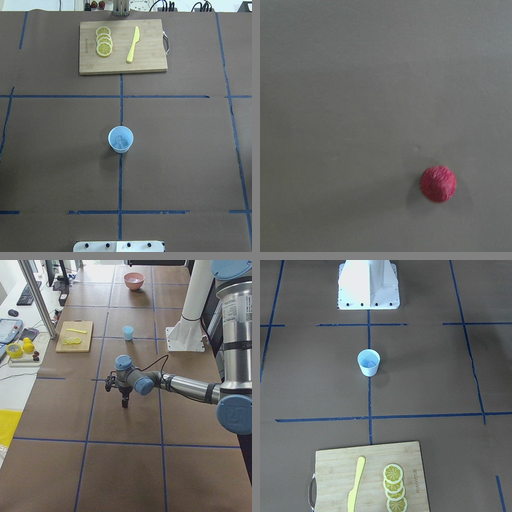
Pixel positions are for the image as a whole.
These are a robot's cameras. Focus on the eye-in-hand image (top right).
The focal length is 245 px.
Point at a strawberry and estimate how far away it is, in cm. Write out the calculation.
Position in the image: (439, 184)
Edges: (419, 184), (456, 184)
Span in the image = 456 - 419 = 37 px
Actual span ≈ 3.1 cm
Distance = focal length × actual span / span in the image = 245 × 3.1 / 37 = 20.5 cm
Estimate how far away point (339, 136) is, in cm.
21.5
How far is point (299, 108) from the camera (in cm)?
21.4
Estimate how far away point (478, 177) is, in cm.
21.4
